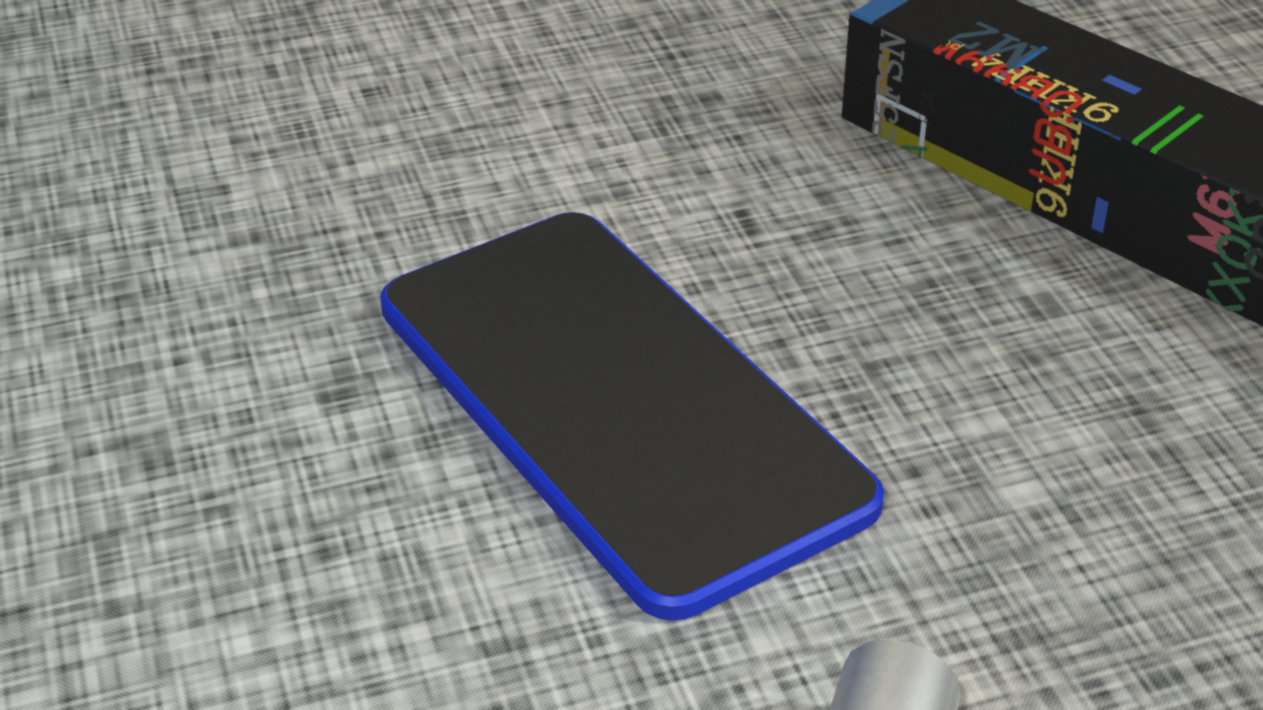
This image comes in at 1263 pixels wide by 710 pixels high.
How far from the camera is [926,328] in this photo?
547 millimetres

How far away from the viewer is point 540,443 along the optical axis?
1.640 feet

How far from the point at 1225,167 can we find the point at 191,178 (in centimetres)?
31.3

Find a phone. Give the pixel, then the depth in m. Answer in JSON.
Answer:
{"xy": [631, 414], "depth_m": 0.508}

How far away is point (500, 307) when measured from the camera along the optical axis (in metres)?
0.543

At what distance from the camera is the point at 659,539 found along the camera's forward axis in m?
0.473

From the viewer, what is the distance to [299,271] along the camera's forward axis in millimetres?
569

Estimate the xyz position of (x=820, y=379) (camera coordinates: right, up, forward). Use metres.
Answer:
(0.052, -0.007, 0.531)

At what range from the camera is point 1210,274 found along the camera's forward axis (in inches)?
21.65

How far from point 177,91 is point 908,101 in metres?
0.243

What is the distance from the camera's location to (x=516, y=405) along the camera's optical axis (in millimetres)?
511

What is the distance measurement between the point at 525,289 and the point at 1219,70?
0.860 feet

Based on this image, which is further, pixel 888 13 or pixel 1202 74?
pixel 1202 74

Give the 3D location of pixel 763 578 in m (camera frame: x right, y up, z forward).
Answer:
(0.032, -0.055, 0.471)

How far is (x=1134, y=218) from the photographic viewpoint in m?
0.560

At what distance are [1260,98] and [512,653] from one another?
0.336m

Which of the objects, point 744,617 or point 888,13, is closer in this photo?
point 744,617
